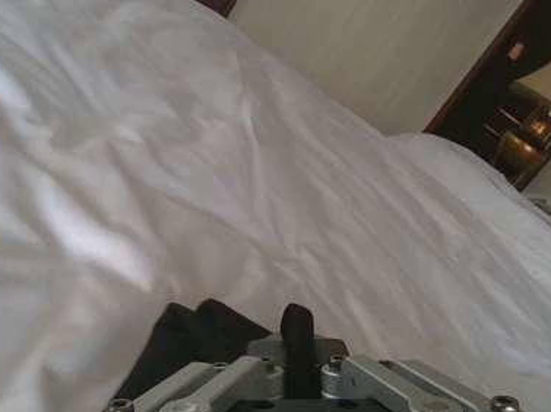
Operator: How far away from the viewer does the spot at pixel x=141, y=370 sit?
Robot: 0.239 m.
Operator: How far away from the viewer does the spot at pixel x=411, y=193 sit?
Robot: 1.044 m.
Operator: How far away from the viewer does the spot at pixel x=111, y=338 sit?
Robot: 0.259 m.
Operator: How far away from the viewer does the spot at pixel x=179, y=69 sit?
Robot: 0.769 m.
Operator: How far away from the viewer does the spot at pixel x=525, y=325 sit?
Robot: 0.724 m.
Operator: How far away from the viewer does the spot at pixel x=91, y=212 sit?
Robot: 0.324 m.
